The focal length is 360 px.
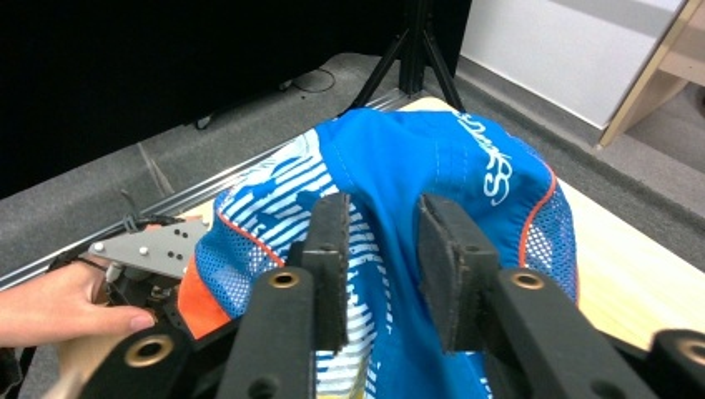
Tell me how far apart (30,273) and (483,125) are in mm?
1456

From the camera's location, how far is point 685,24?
1020mm

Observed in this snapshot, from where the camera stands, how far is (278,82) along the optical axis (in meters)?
1.64

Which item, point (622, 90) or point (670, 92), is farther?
point (670, 92)

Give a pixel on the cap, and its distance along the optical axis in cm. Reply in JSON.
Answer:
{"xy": [433, 158], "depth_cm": 13.5}

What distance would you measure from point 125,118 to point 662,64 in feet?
5.92

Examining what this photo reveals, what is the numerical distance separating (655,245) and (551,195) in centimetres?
39.1

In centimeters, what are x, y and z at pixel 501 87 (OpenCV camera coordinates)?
(66.4, -49.8, 160.1)

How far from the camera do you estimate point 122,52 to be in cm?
115.4

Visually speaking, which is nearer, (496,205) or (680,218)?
(496,205)

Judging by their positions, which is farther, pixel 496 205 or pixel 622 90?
pixel 622 90

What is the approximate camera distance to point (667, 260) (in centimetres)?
40.1

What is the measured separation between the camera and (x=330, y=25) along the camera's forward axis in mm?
1606

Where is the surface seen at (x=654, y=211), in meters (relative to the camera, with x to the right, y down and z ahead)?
(1.018, 0.043, 1.206)

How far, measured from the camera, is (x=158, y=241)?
285 mm

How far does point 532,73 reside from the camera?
4.756ft

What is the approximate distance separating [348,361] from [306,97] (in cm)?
166.9

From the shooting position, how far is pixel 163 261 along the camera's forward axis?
11.05 inches
